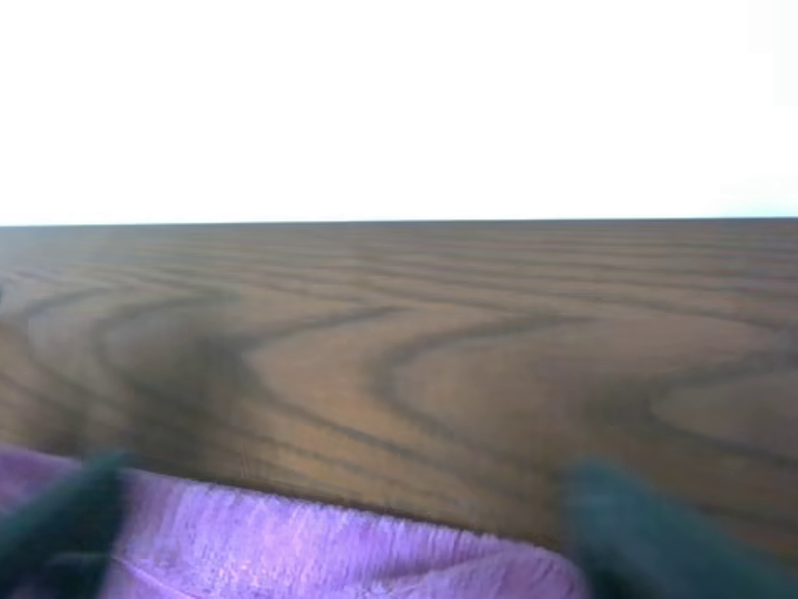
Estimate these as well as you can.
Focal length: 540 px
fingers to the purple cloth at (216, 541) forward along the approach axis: 9.3 centimeters.
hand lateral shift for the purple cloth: Left: 5.4 centimeters.
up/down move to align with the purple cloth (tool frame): Down: 11.9 centimeters.
